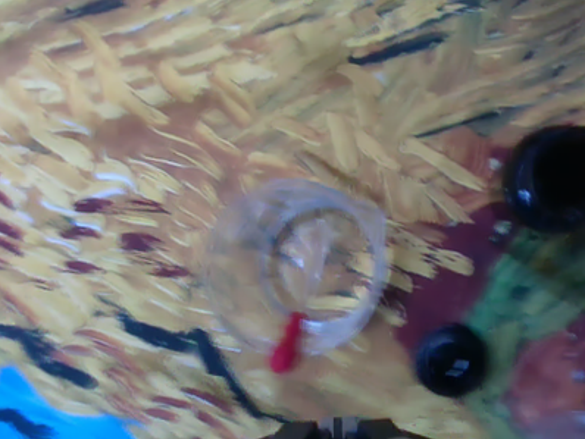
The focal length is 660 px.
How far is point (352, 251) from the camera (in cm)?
41.3
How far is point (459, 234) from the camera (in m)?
0.407
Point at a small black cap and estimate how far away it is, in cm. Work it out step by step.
Location: (451, 353)
Edges: (451, 325), (451, 395)
Size in the image = 395 - 325 = 70 px
Actual size ~ 4.1 cm
Depth = focal length * actual size / size in the image = 660 * 4.1 / 70 = 38.7 cm
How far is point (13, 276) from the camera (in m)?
0.434
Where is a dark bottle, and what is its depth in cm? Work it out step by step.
Location: (562, 172)
Edges: (562, 127), (562, 231)
Size in the image = 231 - 127 = 104 px
Actual size ~ 5.0 cm
Depth = focal length * actual size / size in the image = 660 * 5.0 / 104 = 31.7 cm
